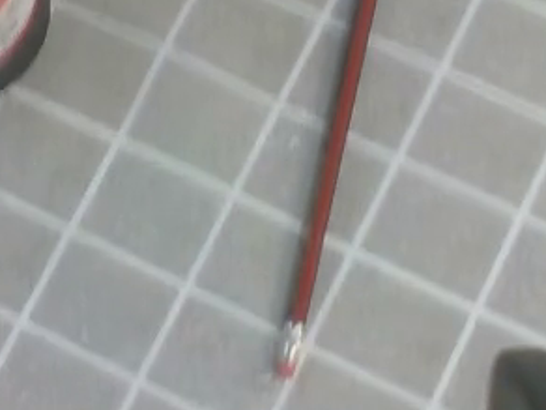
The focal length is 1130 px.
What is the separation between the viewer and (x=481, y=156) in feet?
1.404

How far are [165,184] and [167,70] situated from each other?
44 millimetres

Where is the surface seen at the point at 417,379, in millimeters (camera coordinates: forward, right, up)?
(409, 51, -62)

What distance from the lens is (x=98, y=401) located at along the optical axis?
0.399 metres

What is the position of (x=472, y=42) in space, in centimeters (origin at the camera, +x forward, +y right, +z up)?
(43.6, 7.4, 6.1)

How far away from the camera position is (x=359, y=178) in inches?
16.65

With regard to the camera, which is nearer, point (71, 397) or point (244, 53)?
point (71, 397)

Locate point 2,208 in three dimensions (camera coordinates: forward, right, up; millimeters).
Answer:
(411, -100, -1)

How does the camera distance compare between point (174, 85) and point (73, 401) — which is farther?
point (174, 85)

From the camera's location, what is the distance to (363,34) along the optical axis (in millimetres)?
429

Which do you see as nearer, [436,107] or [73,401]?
[73,401]

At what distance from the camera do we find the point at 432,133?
428 mm

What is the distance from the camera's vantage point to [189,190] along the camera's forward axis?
0.417m

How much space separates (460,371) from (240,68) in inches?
5.37

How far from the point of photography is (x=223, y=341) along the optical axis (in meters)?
0.407

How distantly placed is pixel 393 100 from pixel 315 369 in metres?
0.105

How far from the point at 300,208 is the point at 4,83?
11.9 centimetres

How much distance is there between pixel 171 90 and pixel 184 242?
0.191ft

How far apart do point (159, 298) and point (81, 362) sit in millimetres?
36

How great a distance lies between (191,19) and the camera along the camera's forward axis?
43.1 cm

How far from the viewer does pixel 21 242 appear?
1.342 feet
